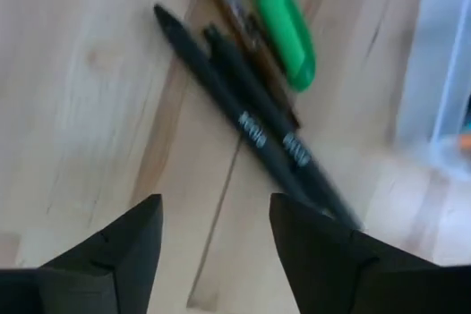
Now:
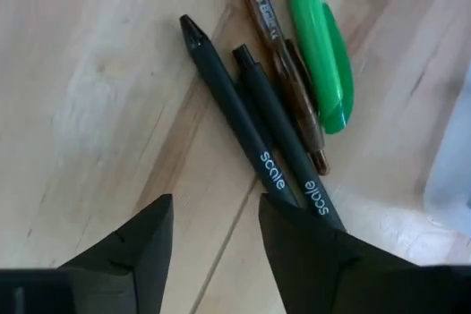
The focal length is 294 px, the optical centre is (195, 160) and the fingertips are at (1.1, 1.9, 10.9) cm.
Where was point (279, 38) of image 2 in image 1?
[242, 12]
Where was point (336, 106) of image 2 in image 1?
[301, 65]
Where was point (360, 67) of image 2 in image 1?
[319, 31]
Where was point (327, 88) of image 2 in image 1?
[290, 51]
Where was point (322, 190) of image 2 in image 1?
[300, 143]
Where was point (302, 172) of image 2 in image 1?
[279, 130]
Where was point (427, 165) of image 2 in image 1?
[394, 111]
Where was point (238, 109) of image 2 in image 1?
[214, 80]
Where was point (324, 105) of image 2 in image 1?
[290, 66]
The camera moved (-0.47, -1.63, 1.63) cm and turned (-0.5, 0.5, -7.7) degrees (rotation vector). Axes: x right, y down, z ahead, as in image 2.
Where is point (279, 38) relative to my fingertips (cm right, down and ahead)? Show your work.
Match in image 1: (242, 12)
Lens distortion: small
Corrected for the turn = (242, 12) rotated by (0.5, -0.5, 7.7) degrees = (259, 17)
Parallax in y = 17 - 38 = -21 px
Pixels from centre = 17 - 160 = -143 px
Depth = (focal length × move down - pixels from centre × move ahead) / parallax = (294 × (-1.63) - (-143) × 1.63) / (-21) = (-479.22 - (-233.09)) / (-21) = -246.13 / (-21) = 11.7 cm
Right of the camera = (x - centre x) × depth / focal length = (279 - 195) × 11.7 / 294 = 3.3 cm
Down from the camera = (y - centre y) × depth / focal length = (38 - 160) × 11.7 / 294 = -4.9 cm
From the fingertips = (right, down, depth) - fingertips = (3.3, -4.9, 11.7) - (1.1, 1.9, 10.9) = (2.2, -6.8, 0.8) cm
Between the fingers? no
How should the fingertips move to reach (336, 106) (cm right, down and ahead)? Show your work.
Match in image 1: (301, 65)
Lens distortion: small
Corrected for the turn = (301, 65) rotated by (0.5, -0.5, 7.7) degrees = (310, 77)
Parallax in y = 77 - 106 = -29 px
Pixels from centre = 77 - 160 = -83 px
Depth = (focal length × move down - pixels from centre × move ahead) / parallax = (294 × (-1.63) - (-83) × 1.63) / (-29) = (-479.22 - (-135.29)) / (-29) = -343.93 / (-29) = 11.9 cm
Right of the camera = (x - centre x) × depth / focal length = (336 - 195) × 11.9 / 294 = 5.7 cm
Down from the camera = (y - centre y) × depth / focal length = (106 - 160) × 11.9 / 294 = -2.2 cm
From the fingertips = (right, down, depth) - fingertips = (5.7, -2.2, 11.9) - (1.1, 1.9, 10.9) = (4.6, -4.1, 1.0) cm
Between the fingers? no
